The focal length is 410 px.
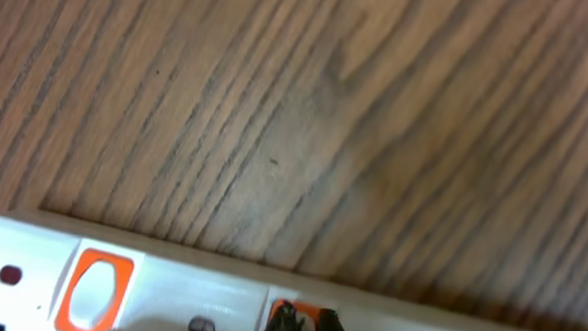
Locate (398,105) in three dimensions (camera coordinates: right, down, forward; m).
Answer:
(0.031, -0.018, 0.121)

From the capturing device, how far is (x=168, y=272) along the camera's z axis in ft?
0.363

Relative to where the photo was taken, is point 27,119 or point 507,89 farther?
point 27,119

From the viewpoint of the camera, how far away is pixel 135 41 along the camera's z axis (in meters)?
0.135

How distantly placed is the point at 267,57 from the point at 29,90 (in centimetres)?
8.1

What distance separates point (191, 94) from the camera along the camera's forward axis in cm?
13.1

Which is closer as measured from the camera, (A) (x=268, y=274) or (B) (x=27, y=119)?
(A) (x=268, y=274)

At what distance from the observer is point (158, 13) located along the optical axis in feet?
0.440

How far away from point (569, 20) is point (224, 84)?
0.103 meters

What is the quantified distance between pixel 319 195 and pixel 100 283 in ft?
0.213

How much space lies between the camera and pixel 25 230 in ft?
0.390

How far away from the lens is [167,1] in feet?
0.438

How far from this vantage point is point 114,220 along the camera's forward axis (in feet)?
0.442

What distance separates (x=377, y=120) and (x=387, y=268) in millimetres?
44

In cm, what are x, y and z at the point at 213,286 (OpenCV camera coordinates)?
(-2.1, 3.2, 10.8)

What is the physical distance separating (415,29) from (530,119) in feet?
0.138

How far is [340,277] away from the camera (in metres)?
0.122

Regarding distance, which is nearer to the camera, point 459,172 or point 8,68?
point 459,172

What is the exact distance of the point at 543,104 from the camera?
114 mm

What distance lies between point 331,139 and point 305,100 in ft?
0.047

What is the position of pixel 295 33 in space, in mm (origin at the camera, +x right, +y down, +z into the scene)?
(1, -40, 126)
